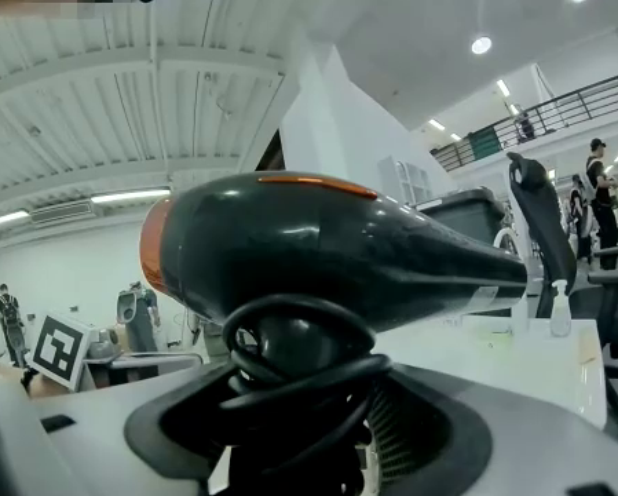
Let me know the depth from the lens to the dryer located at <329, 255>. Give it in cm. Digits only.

8.0

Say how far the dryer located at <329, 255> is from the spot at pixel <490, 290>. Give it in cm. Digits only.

9.5

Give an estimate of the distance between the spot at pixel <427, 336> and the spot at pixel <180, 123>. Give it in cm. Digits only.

301.5

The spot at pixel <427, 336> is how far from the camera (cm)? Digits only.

71.1

